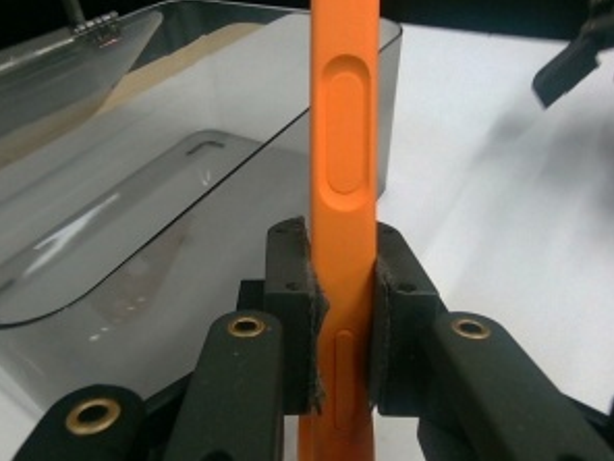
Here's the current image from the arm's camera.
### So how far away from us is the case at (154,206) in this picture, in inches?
11.4 inches

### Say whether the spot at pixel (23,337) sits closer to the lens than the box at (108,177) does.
yes

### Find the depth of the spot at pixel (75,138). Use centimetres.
28.2 centimetres

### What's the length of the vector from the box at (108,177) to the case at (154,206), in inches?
2.1 inches

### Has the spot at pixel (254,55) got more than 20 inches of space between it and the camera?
no

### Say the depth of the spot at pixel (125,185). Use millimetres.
309 millimetres

